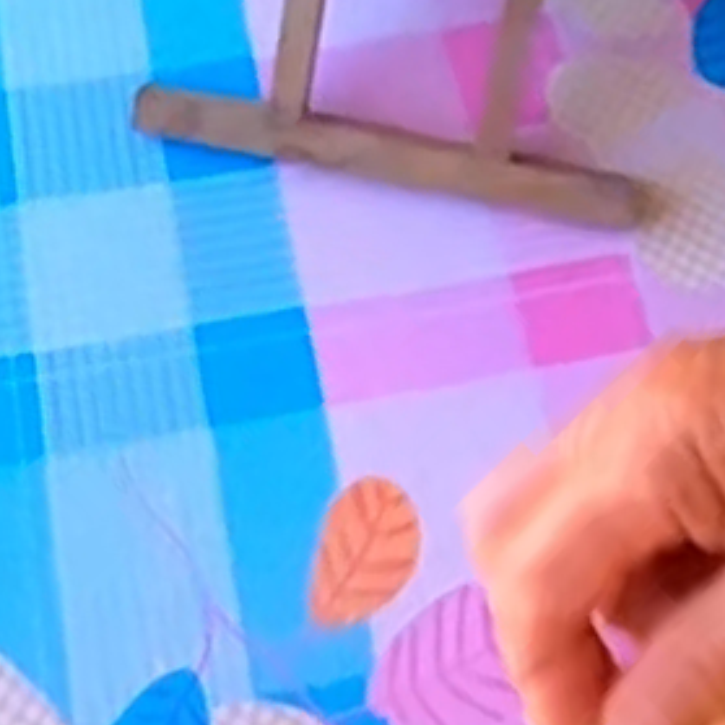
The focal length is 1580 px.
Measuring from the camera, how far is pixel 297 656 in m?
0.762

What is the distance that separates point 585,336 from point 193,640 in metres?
0.253

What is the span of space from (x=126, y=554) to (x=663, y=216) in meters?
0.332

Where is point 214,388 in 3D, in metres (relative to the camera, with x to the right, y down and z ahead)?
(-0.075, 0.013, 0.813)

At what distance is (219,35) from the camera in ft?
2.956

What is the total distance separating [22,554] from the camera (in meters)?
0.772

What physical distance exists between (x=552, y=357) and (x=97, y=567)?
0.833 ft

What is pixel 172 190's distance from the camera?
33.71 inches

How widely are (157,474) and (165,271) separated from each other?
11.4 centimetres

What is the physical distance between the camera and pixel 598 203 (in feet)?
2.762

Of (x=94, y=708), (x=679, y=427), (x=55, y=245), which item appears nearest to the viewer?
(x=679, y=427)

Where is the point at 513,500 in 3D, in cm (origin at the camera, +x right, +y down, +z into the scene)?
(2.9, 2.6, 31.0)

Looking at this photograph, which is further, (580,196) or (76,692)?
(580,196)

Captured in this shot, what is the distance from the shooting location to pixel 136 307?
32.65 inches

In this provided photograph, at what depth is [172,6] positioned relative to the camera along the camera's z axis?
91.4 cm

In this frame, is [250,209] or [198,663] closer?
[198,663]

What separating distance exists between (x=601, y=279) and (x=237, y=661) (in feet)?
0.893

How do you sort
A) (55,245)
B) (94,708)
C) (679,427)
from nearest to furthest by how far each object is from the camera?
(679,427) < (94,708) < (55,245)

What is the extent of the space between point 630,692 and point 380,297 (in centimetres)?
56.0

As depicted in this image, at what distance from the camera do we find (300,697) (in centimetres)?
75.5

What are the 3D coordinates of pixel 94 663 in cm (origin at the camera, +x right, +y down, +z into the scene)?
(-12.4, 13.9, 75.6)

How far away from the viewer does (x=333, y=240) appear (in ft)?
2.769

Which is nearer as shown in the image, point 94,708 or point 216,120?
point 94,708
